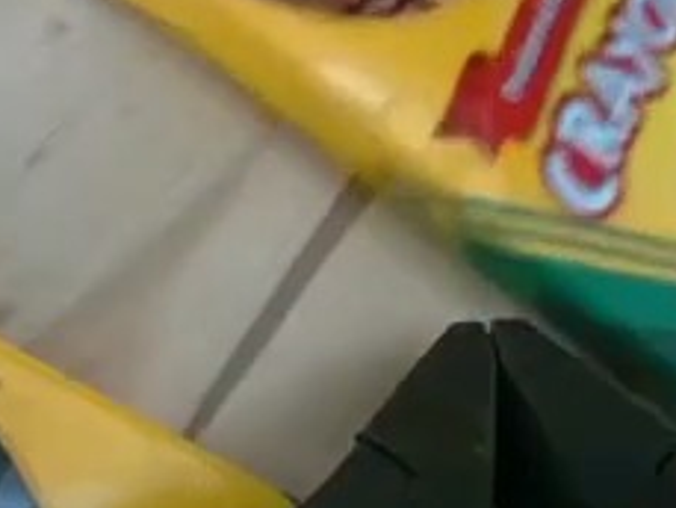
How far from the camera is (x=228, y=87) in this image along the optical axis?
0.11 meters

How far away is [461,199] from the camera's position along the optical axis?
0.11m

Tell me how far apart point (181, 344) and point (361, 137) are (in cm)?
2.9

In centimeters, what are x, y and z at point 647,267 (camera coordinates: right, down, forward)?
(3.8, 0.2, 11.5)

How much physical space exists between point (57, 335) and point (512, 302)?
0.05 m

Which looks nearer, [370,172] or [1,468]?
[1,468]

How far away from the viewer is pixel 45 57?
98 mm

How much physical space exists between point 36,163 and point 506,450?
5.3 cm

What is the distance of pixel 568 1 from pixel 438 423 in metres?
0.06

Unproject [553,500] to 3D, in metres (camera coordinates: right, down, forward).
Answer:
(0.017, 0.020, 0.077)

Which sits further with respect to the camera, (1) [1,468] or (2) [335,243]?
(2) [335,243]

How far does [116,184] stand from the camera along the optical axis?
99mm

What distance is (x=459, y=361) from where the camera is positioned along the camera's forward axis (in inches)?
3.66

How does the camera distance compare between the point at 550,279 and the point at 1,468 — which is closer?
the point at 1,468

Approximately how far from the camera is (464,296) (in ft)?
0.37

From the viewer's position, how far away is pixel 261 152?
0.11 m

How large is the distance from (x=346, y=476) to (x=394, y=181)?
4.5cm

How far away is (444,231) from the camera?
110 mm

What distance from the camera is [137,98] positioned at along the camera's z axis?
0.333 ft

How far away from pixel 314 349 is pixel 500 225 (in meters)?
0.03

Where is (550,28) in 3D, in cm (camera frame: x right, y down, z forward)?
(2.6, -2.8, 11.5)
